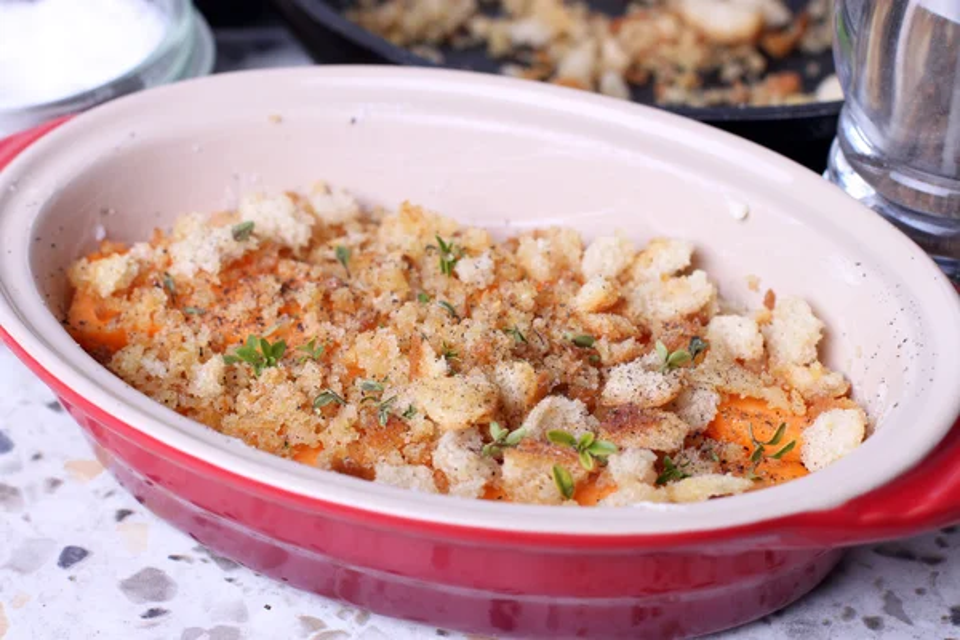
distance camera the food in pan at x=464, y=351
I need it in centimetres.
The camera is 40.4cm from the food in pan at x=464, y=351.
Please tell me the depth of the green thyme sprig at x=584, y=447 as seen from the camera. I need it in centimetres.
Close to 37.3cm.
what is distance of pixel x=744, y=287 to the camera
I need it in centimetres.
I'd estimate 44.0cm.
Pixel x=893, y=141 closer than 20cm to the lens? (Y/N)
N
